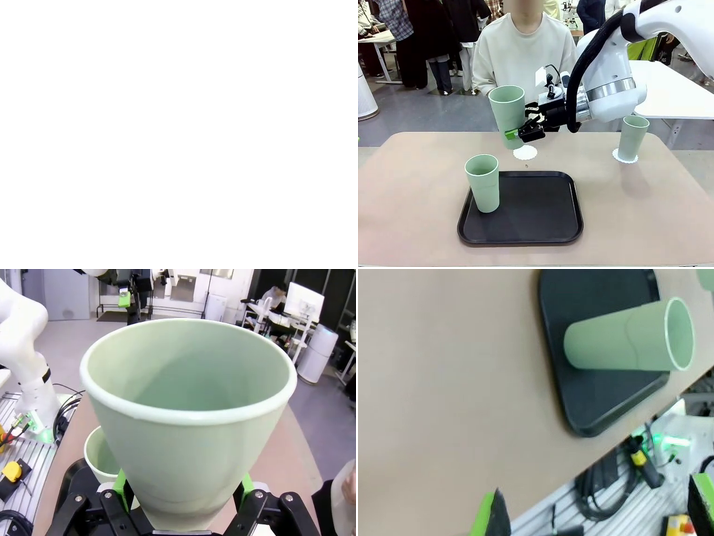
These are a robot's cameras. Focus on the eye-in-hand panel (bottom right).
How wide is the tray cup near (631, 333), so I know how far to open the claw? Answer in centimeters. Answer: 7.2
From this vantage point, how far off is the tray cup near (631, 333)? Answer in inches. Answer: 15.2
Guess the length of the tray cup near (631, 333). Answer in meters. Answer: 0.175
